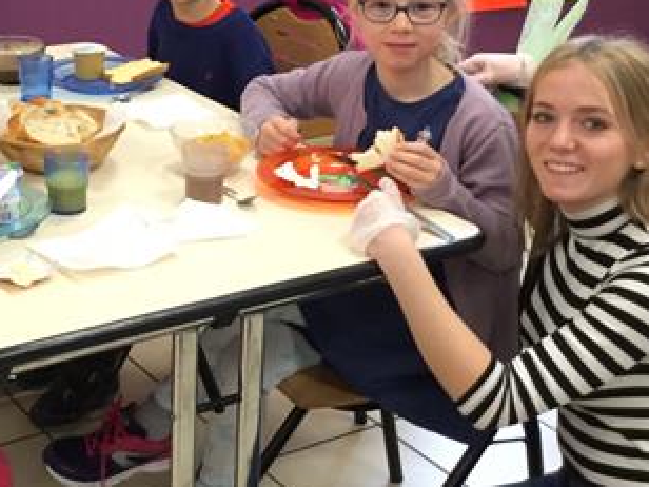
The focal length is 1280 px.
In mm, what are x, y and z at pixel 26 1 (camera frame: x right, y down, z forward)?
(-833, -678, 3502)

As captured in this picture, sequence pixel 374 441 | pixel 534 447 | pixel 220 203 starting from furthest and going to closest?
pixel 374 441
pixel 534 447
pixel 220 203

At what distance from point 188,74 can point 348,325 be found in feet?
2.78

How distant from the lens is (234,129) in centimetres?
215

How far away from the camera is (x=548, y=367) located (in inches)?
62.1

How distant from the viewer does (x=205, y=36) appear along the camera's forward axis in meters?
2.54

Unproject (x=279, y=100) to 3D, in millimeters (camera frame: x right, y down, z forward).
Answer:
(-78, -248, 2213)

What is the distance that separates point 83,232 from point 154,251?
0.39ft

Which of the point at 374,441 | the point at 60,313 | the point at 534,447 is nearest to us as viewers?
the point at 60,313

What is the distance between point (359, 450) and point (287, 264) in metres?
1.05

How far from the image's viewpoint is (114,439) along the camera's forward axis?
237 cm

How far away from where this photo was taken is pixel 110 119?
2.02m

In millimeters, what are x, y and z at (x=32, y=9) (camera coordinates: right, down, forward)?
(-820, -658, 3525)

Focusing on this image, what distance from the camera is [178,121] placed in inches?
85.8

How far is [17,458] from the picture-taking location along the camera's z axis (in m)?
2.47

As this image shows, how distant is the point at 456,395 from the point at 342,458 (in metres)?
1.00

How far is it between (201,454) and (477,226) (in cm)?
62

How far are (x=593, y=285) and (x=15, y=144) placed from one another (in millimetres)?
850

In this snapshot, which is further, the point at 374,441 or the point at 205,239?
the point at 374,441

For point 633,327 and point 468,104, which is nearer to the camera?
point 633,327

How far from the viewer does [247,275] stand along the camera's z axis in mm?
1586

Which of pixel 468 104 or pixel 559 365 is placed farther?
pixel 468 104

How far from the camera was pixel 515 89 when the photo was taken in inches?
93.3
